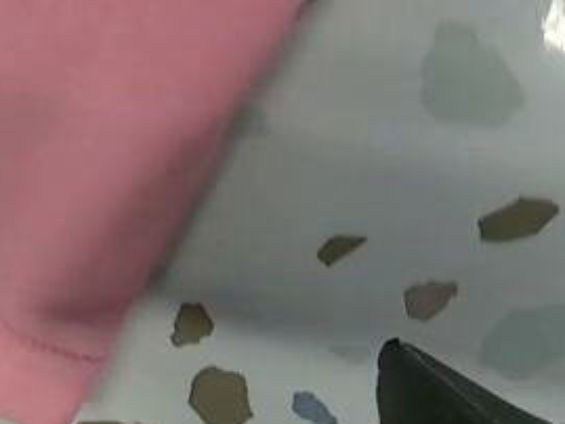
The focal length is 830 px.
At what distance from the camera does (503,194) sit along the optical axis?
0.504 ft

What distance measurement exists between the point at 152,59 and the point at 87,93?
14mm

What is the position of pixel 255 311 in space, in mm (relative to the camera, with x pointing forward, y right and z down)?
(171, -6, 21)

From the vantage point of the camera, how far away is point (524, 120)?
147 millimetres

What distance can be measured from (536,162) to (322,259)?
4.2 cm

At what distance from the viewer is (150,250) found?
0.161 m

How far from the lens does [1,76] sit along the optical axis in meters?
0.147

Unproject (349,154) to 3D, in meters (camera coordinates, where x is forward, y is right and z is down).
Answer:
(0.153, 0.012, -0.010)

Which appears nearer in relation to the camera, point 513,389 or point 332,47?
point 332,47

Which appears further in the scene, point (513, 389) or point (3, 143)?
point (513, 389)

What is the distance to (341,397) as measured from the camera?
180mm

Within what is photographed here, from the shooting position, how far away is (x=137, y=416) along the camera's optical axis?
7.41 inches

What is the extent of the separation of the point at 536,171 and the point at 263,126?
0.048 meters

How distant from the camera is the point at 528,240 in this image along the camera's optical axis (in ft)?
0.517

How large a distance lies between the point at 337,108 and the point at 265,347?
0.055 m

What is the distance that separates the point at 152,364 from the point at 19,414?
31 millimetres

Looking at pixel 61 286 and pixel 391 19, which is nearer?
pixel 391 19

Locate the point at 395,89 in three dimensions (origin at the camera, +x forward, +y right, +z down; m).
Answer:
(0.146, 0.019, -0.021)

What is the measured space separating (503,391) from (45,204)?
101 millimetres

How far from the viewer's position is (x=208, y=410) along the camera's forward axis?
18.5cm

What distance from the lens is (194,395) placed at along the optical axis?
0.602 feet
